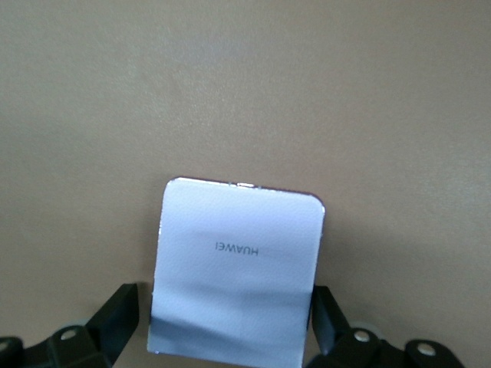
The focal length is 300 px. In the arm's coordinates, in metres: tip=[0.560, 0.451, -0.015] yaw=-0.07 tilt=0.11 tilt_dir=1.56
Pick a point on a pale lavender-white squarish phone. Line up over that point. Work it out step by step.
Pale lavender-white squarish phone: pixel (235, 268)
Spot straight below the gripper: (227, 293)
Offset right in the image ≈ 0.006 m
Offset up in the image ≈ 0.021 m
Image right, in the arm's axes = (cos(yaw), sin(yaw)) = (cos(-0.07), sin(-0.07)) = (0.998, -0.070)
Image up, in the arm's axes = (-sin(yaw), cos(yaw)) = (0.070, 0.998)
Move = offset right · image right + offset up · image up = 0.006 · (0.998, -0.070) + 0.021 · (0.070, 0.998) = (0.007, 0.021) m
Goal = tip + move = (0.560, 0.451) + (0.007, 0.021) = (0.567, 0.472) m
Distance to move = √(0.007² + 0.021²) = 0.022 m
Lined up already (within 0.02 m)? 0.022 ≥ 0.02, so no
